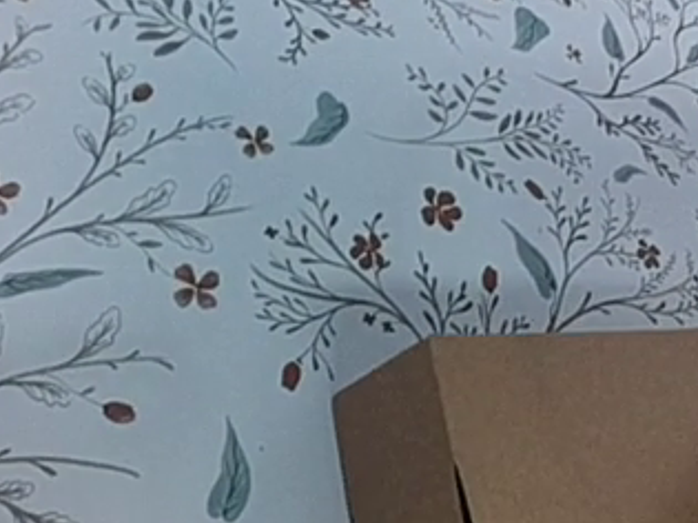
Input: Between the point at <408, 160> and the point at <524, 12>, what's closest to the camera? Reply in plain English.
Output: The point at <408, 160> is nearer.
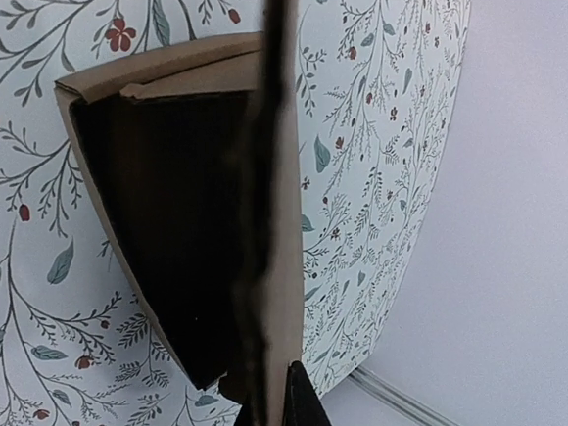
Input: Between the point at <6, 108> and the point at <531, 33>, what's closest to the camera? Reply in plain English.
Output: The point at <6, 108> is nearer.
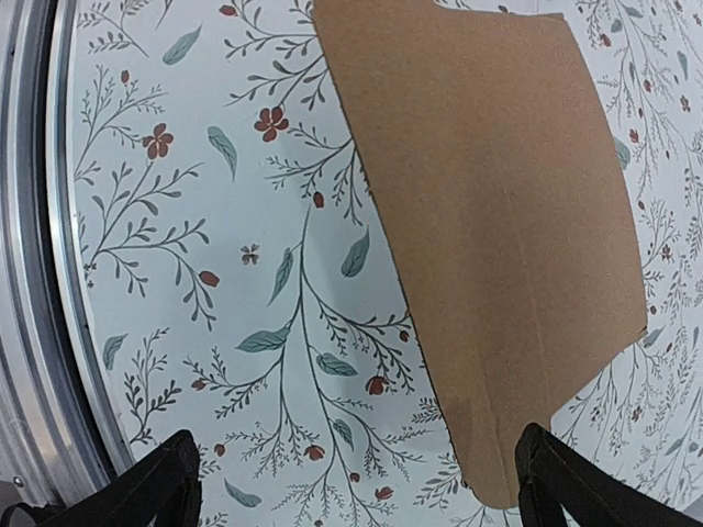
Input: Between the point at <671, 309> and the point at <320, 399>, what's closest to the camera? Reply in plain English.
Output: The point at <320, 399> is nearer.
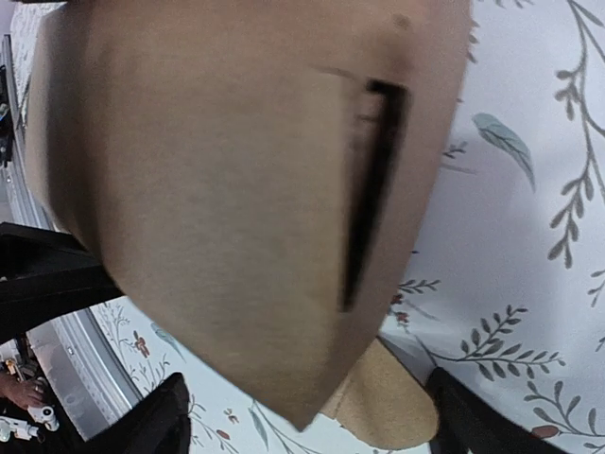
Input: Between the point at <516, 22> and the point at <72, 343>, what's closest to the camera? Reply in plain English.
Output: The point at <516, 22> is nearer.
